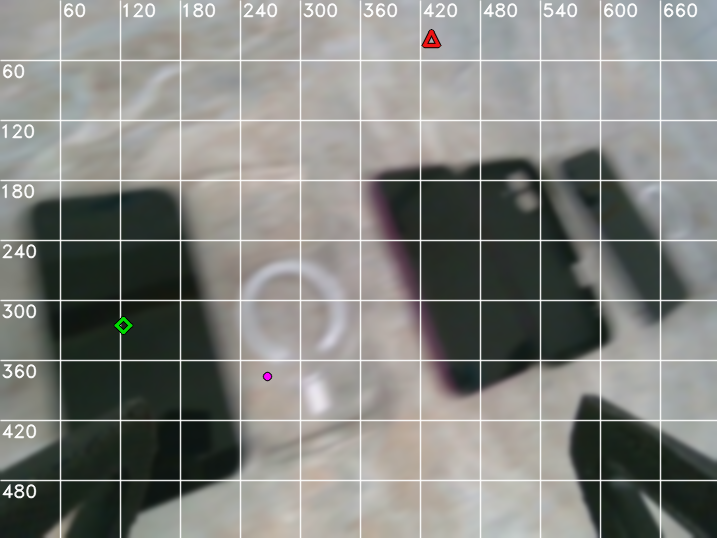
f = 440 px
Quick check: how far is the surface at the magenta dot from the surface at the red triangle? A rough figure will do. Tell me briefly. It comes to 306 mm.
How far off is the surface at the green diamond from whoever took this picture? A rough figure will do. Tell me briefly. Estimated at 198 mm.
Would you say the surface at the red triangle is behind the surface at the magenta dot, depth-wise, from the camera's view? Yes.
